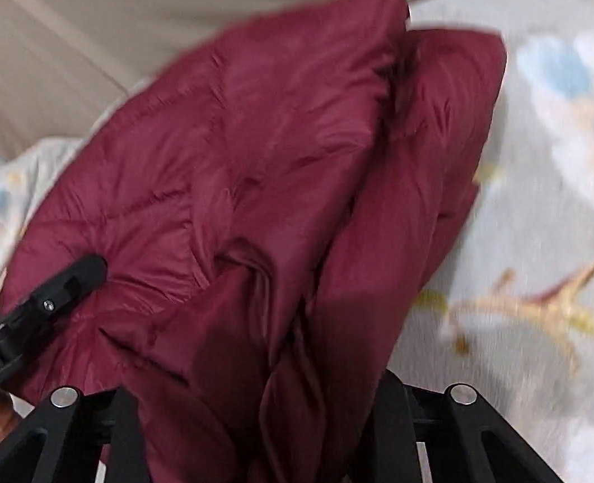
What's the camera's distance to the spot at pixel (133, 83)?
45.9 cm
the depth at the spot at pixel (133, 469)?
4.8 cm
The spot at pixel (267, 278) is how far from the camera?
9.2 cm
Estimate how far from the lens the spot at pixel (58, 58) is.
42.1 cm
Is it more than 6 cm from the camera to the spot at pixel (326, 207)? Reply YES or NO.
YES
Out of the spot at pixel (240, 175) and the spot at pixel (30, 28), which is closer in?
the spot at pixel (240, 175)
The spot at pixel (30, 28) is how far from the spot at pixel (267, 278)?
62.7 cm
